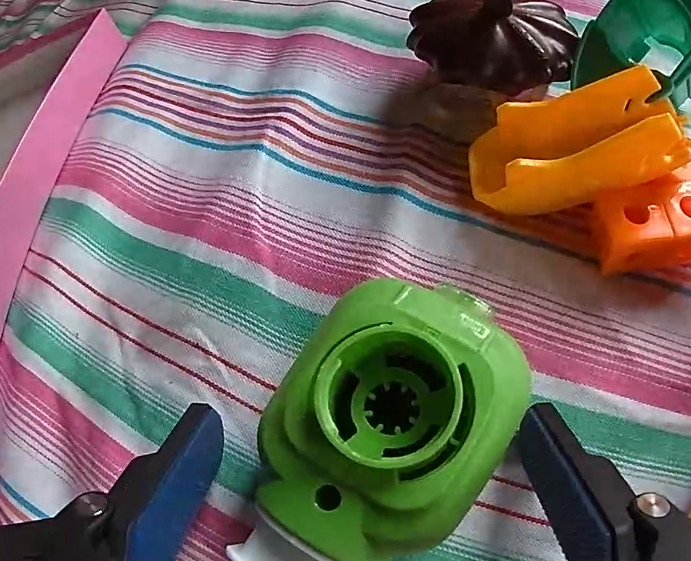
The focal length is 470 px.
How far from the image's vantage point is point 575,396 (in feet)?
0.376

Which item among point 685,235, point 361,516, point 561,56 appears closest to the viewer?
point 361,516

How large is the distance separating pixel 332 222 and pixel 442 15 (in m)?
0.085

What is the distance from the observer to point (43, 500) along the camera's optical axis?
4.69 inches

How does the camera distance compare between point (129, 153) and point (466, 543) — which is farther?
point (129, 153)

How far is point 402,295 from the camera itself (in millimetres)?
99

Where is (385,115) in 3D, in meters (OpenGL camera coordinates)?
(0.015, 0.062, -0.170)

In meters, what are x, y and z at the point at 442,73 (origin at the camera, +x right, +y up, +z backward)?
(0.033, 0.072, -0.149)

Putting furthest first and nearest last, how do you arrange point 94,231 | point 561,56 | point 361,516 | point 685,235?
point 94,231 > point 561,56 > point 685,235 > point 361,516

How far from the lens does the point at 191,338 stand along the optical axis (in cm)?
13.9

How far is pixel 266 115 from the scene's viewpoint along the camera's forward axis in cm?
17.6

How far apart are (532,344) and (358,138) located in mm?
95

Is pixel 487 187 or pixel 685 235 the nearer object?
pixel 685 235

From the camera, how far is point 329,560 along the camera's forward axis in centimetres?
8.6

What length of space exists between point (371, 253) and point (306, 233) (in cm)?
2.3

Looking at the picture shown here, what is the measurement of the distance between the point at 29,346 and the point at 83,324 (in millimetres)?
24

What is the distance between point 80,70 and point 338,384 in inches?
8.16

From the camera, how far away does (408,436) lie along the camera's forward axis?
8.7cm

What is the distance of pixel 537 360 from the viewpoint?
0.121 metres

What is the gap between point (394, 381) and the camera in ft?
0.302

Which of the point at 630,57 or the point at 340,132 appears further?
the point at 340,132

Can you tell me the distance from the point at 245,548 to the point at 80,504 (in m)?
0.044

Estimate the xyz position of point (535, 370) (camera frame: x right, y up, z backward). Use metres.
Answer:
(0.052, -0.025, -0.120)
